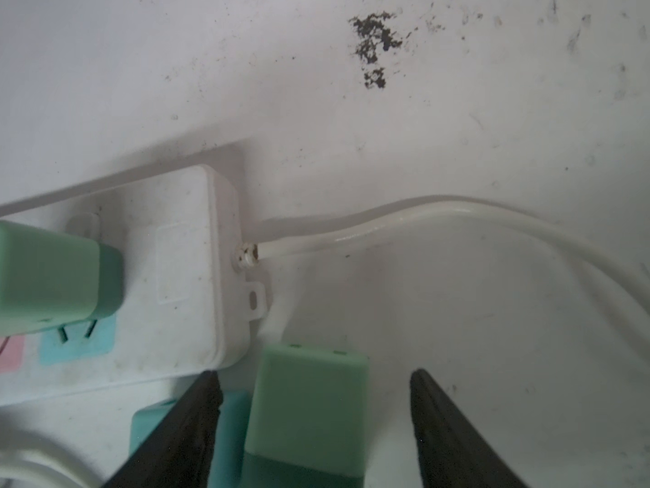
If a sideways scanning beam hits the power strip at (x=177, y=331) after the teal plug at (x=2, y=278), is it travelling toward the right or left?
right
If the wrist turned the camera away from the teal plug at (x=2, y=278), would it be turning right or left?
right
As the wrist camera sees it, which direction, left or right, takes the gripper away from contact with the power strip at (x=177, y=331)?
right
